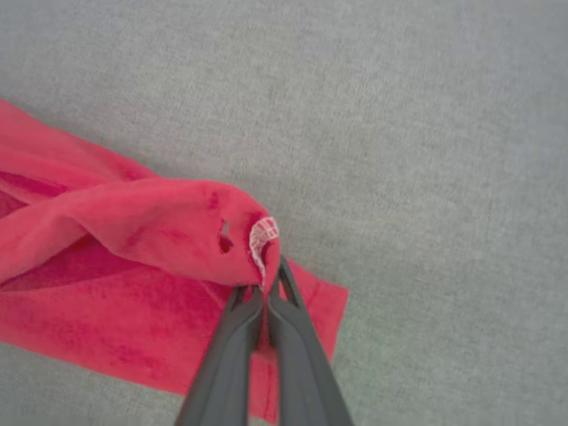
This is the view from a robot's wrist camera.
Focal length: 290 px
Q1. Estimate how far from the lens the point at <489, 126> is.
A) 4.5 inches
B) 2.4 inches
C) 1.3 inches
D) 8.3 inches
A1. D

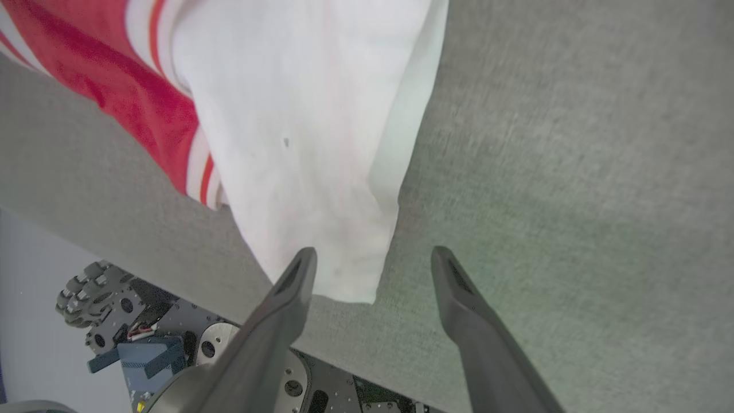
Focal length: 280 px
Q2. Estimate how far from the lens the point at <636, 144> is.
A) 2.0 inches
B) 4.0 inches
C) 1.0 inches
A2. B

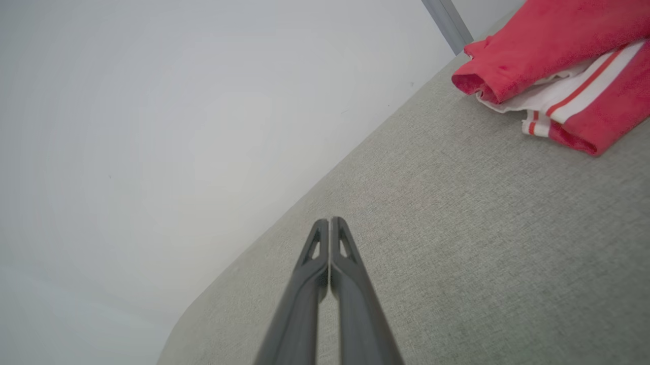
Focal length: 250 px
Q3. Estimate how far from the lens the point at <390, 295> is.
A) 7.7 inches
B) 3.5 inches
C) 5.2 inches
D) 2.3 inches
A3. A

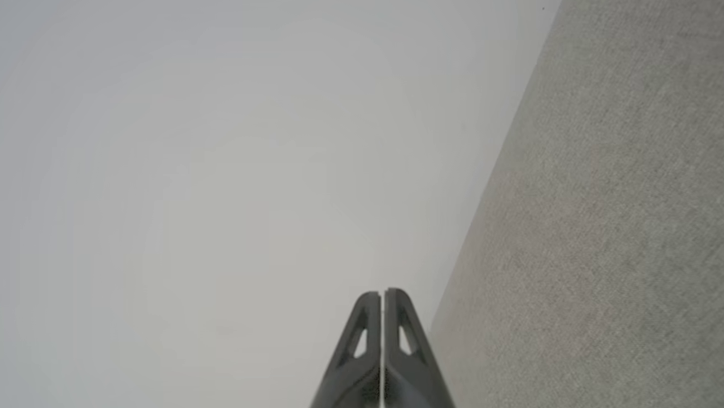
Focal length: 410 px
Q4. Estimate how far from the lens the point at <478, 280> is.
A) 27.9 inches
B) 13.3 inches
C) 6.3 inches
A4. B

